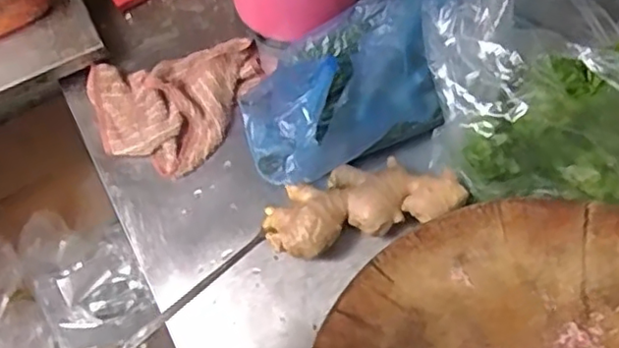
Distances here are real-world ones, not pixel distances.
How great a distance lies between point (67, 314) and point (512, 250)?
913mm

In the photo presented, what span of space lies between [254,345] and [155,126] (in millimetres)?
242

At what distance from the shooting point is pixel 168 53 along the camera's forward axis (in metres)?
0.72

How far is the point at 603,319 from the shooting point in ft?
1.67

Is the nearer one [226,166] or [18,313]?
[226,166]

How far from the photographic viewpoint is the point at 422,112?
61.6 centimetres

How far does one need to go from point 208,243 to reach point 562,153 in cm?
34.8

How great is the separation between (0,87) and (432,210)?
442 mm

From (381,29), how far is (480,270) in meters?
0.23

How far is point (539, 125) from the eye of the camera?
1.900 feet

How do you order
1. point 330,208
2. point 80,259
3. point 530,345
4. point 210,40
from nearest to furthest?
point 530,345 → point 330,208 → point 210,40 → point 80,259

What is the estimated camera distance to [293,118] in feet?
1.66

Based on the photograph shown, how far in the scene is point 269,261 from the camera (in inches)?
23.95

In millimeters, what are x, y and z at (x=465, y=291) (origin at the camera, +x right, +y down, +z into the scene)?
(129, 98, 526)

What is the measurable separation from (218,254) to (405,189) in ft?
0.62

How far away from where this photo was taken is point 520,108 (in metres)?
0.53

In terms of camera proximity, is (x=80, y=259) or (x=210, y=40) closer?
(x=210, y=40)

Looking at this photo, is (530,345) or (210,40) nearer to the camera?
(530,345)

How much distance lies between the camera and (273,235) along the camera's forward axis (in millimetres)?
592

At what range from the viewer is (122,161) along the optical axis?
65.7cm

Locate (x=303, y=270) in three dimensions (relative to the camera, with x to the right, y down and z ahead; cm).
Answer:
(-0.6, 9.1, 60.3)

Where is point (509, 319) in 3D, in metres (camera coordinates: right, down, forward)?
(0.162, 0.119, 0.513)

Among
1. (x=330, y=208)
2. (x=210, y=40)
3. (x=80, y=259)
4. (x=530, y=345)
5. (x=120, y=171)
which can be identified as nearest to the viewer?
(x=530, y=345)
